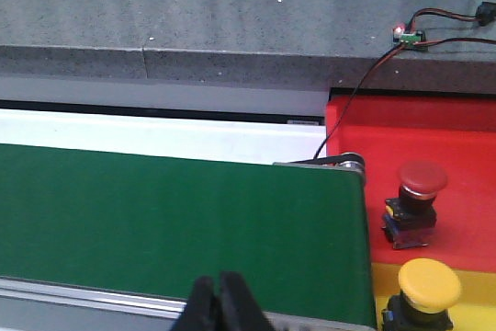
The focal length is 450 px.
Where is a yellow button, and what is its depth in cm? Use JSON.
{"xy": [430, 284], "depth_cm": 28.9}
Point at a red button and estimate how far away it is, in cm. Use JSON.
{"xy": [422, 176], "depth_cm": 36.6}
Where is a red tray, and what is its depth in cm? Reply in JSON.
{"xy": [458, 133], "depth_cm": 52.9}
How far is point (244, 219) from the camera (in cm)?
35.3
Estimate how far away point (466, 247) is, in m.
0.405
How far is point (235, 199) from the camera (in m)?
0.369
